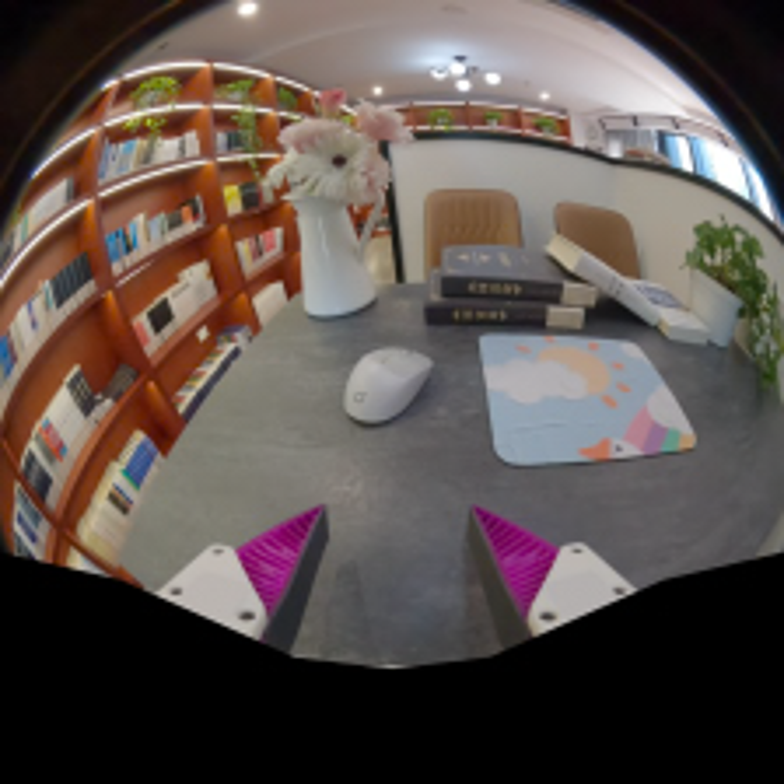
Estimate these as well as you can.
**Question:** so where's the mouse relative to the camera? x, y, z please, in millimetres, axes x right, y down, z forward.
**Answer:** -6, -7, 287

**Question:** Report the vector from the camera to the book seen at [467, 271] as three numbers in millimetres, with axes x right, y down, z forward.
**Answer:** 105, -169, 401

